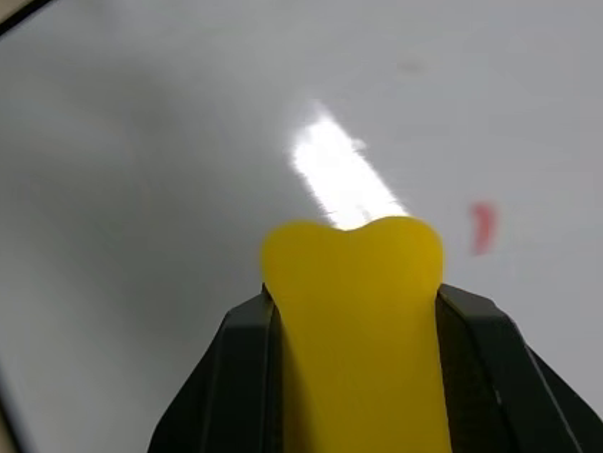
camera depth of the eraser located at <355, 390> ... 87 millimeters
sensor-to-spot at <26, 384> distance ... 135 millimeters
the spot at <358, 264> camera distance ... 95 millimeters
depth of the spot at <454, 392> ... 81 millimeters
